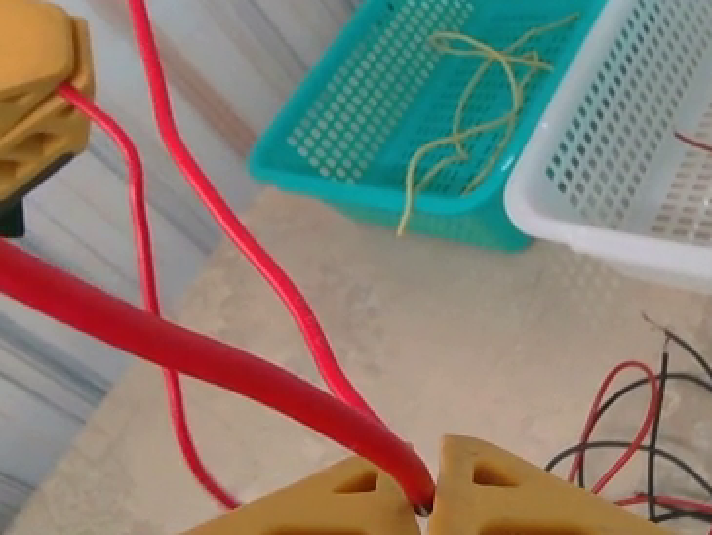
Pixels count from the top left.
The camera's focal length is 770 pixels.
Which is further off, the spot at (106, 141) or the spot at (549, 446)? The spot at (106, 141)
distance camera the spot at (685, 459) 16.6 inches
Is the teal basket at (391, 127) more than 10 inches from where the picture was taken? Yes
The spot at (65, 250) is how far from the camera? 30.2 inches
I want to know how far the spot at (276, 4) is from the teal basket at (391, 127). 9.6 inches
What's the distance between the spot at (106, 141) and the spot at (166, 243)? 5.0 inches
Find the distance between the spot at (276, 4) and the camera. 33.7 inches
